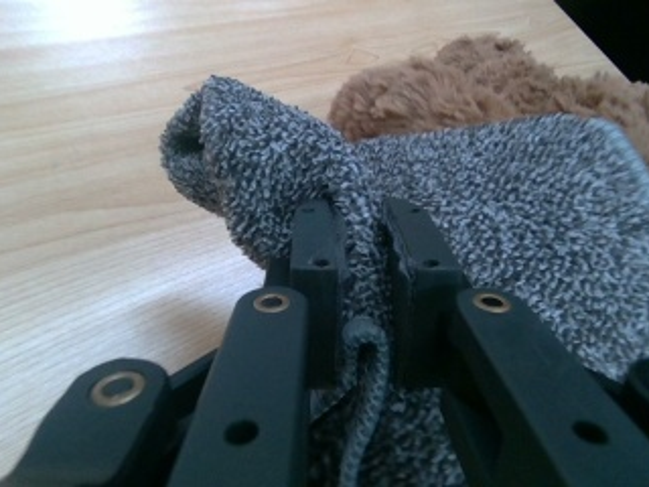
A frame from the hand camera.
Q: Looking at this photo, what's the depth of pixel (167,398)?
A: 2.4in
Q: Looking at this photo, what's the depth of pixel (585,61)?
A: 18.4in
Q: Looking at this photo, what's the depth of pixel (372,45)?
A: 13.5in
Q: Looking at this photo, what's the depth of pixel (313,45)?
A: 12.4in
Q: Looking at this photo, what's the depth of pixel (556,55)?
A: 17.7in
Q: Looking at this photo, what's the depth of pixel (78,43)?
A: 9.6in
